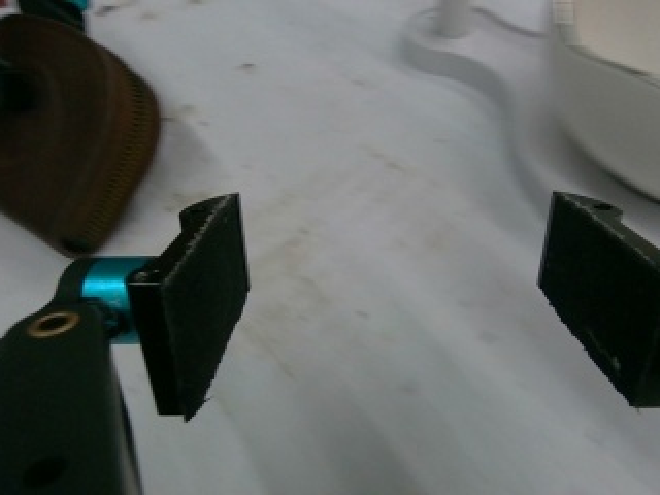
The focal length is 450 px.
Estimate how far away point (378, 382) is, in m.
0.148
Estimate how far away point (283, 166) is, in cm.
21.9
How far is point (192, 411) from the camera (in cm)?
8.1
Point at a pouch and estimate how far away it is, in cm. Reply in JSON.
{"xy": [46, 124], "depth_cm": 18.7}
